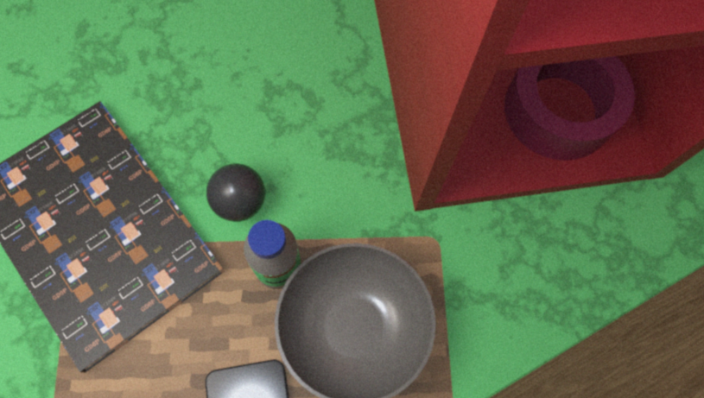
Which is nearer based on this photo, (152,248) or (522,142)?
(152,248)

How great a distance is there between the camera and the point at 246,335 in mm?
574

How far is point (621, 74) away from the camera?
1.970 feet

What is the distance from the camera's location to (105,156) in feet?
2.02

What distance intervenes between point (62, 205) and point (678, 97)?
1.950ft

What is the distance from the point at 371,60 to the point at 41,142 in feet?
1.16

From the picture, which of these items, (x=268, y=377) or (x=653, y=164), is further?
(x=653, y=164)

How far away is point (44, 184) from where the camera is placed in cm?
60.4

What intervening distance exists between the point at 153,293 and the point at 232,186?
12.7cm

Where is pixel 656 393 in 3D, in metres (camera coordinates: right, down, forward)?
(0.703, 0.448, 1.413)

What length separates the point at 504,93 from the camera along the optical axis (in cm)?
64.5

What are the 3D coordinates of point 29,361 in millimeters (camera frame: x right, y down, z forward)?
(-297, 150, 563)

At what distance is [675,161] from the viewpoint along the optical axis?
59.1 cm

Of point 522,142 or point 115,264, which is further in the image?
point 522,142

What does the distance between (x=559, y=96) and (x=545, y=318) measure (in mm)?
233

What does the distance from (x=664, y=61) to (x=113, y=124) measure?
21.48 inches

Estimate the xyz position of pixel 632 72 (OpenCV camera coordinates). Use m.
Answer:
(0.292, -0.132, 0.635)

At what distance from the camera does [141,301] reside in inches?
22.39

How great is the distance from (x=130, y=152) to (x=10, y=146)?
0.427ft

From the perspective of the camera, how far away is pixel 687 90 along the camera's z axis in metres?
0.55

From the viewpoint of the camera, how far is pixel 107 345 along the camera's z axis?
0.56 meters
